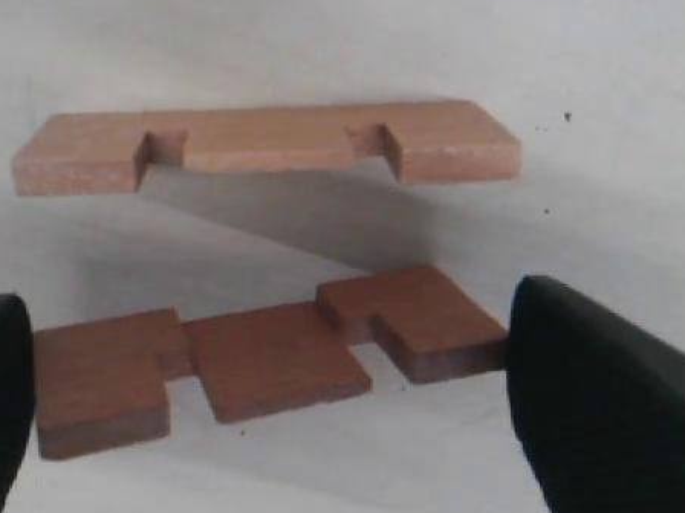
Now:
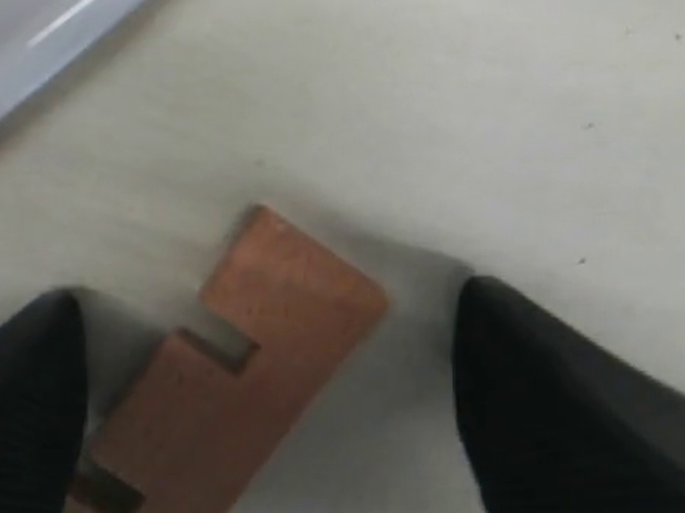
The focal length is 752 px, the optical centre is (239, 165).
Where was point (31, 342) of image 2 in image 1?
on the gripper
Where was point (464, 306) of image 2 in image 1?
on the gripper
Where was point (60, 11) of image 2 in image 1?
out of view
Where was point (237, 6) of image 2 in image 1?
out of view
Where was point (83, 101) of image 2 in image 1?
out of view
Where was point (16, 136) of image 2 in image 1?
out of view
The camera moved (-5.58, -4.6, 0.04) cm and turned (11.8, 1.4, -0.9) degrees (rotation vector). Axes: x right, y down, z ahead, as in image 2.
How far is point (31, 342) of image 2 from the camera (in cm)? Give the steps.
Same point in image 1: it moves with the camera, so can't triangulate
Estimated depth ≈ 9.7 cm
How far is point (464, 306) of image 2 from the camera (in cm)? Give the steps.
Same point in image 1: it moves with the camera, so can't triangulate
Estimated depth ≈ 11.3 cm
